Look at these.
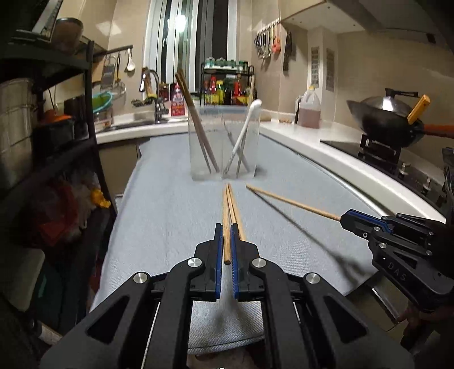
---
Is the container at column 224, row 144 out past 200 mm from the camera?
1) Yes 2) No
1

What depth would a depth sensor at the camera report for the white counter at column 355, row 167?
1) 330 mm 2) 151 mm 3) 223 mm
1

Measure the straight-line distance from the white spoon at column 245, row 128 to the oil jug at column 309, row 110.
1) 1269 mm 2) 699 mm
2

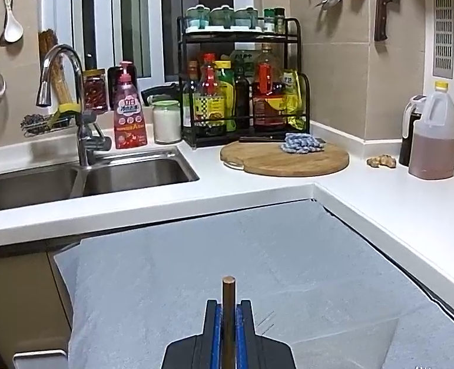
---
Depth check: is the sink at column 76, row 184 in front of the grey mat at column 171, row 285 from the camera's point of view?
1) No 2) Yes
1

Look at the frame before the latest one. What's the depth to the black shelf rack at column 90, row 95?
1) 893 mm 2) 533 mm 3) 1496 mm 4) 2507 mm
2

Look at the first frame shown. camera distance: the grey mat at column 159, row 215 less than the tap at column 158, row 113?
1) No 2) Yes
2

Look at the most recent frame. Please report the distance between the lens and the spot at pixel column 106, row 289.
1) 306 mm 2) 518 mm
2

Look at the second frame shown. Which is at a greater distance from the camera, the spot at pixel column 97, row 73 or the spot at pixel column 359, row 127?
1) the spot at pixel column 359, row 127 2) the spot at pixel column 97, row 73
2

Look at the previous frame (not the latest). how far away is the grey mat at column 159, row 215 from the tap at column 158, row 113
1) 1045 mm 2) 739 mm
1

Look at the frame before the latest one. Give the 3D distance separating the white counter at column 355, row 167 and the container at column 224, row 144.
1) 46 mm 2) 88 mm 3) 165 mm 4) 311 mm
4

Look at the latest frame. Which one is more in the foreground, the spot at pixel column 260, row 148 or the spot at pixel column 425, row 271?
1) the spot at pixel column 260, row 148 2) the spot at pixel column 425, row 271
2

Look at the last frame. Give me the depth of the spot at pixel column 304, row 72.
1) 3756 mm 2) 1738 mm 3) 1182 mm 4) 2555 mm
3

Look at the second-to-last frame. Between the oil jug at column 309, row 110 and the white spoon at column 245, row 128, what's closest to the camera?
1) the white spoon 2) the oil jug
1

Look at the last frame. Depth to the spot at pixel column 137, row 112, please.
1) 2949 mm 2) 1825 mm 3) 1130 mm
3

